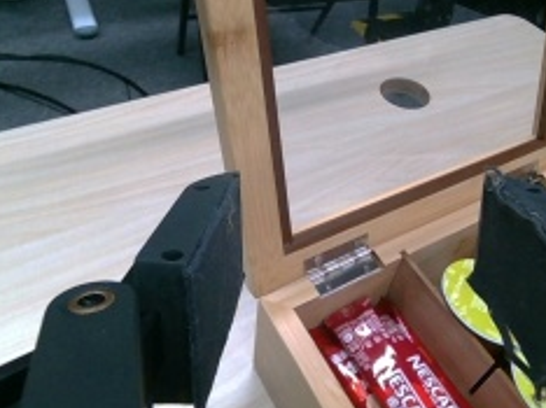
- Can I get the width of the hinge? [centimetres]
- About 1.9 centimeters.
